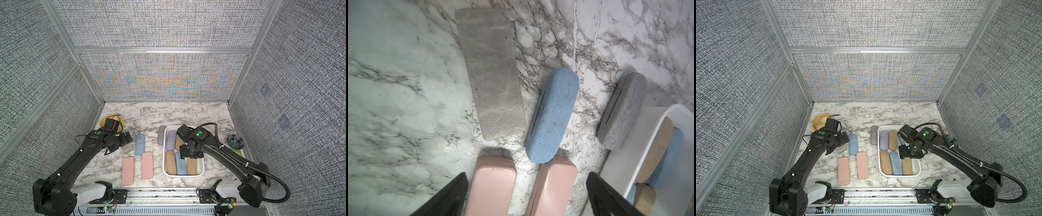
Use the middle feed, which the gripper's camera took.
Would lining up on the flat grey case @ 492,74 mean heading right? No.
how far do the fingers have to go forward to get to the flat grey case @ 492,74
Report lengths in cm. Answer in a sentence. The remaining forward travel before the fingers are even with the flat grey case @ 492,74 is 10.1 cm.
